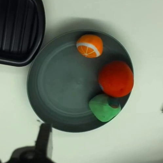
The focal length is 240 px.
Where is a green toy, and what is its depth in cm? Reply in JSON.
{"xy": [102, 107], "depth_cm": 54.3}
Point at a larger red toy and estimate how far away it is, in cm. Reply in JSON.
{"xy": [116, 78], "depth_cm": 51.0}
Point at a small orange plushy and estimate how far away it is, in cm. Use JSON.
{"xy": [89, 45], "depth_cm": 48.6}
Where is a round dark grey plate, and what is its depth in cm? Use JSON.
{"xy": [61, 80], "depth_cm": 55.8}
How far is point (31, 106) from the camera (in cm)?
53.8
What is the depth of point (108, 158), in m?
0.699
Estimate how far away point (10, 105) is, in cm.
56.7
